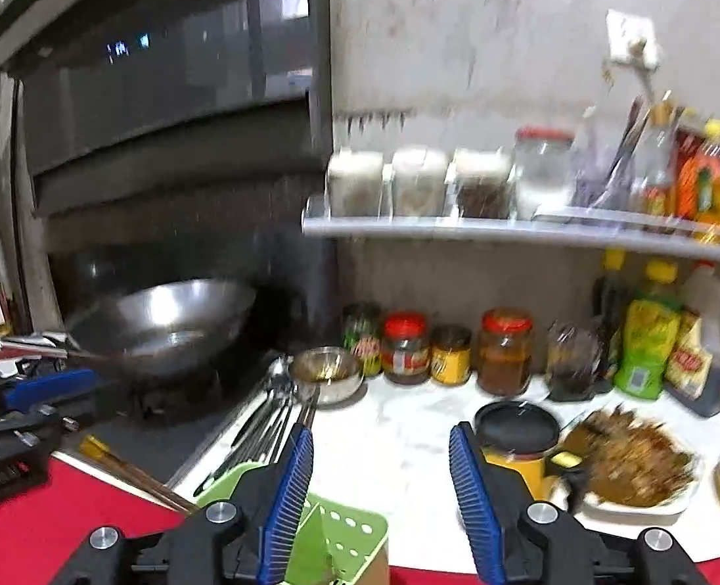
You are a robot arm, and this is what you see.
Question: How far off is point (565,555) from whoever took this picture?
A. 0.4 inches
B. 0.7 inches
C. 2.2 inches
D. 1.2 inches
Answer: C

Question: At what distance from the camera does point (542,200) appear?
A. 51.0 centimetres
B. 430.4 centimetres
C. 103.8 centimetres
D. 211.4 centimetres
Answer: A

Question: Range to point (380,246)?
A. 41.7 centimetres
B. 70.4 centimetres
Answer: B

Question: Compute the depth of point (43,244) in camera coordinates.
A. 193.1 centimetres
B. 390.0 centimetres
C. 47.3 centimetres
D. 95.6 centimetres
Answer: D

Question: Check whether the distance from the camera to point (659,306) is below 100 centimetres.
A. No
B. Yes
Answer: B

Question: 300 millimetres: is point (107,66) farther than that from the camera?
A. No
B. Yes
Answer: B

